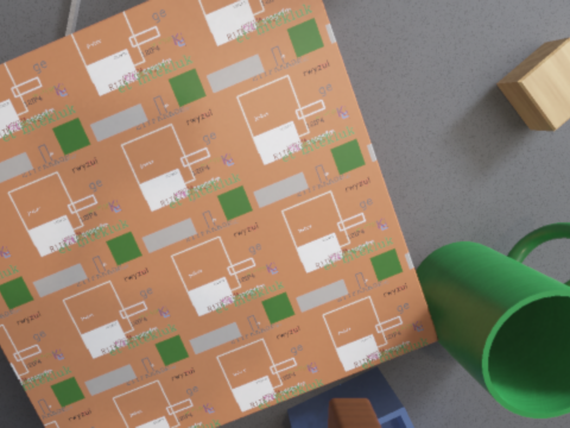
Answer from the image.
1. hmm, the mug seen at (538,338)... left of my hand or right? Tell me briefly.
Confirmed: right.
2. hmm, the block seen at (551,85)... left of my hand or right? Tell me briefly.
Confirmed: right.
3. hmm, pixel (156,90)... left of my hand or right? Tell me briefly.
Confirmed: left.
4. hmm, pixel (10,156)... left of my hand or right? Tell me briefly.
Confirmed: left.
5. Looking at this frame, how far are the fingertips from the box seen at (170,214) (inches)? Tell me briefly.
5.9 inches.
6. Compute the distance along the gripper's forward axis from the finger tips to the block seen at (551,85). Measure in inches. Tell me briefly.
Roughly 6.9 inches ahead of the tips.
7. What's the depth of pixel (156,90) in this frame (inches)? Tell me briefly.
Around 10.9 inches.
